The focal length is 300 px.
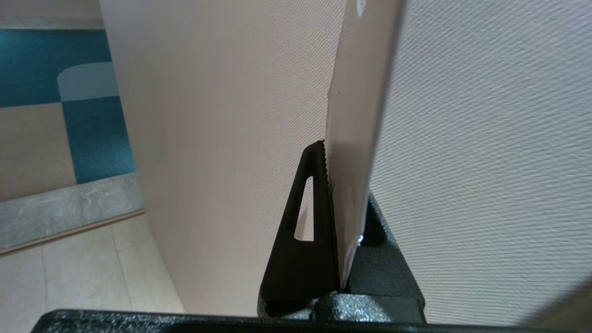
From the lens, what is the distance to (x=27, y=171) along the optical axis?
1180mm

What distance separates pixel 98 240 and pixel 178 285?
0.40 m

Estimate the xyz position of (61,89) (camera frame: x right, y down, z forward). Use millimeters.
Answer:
(-1288, -421, 1618)

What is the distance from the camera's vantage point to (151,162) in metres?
0.64

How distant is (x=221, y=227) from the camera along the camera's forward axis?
35.5 centimetres

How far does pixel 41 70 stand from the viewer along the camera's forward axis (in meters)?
1.72

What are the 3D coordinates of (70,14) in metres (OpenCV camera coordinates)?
(-1.716, -1.155, 2.246)

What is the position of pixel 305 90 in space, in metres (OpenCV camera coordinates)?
(0.004, -0.041, 0.160)

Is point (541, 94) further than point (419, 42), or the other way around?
point (419, 42)

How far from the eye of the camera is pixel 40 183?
1147 mm

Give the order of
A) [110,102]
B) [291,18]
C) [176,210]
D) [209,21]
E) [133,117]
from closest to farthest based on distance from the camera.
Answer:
[291,18] < [209,21] < [176,210] < [133,117] < [110,102]

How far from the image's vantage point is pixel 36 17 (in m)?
2.13

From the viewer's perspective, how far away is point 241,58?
0.20m

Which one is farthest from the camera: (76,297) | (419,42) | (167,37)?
(76,297)

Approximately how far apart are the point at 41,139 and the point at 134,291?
910mm

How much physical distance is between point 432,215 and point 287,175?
10.3 centimetres

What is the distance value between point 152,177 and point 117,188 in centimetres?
64.2

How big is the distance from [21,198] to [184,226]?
98.2 centimetres

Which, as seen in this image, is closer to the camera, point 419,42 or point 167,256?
point 419,42

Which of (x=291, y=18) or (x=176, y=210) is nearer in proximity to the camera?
(x=291, y=18)

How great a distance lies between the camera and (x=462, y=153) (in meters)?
0.10

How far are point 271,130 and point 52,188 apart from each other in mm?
1322

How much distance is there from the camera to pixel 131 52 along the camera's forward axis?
0.50 metres
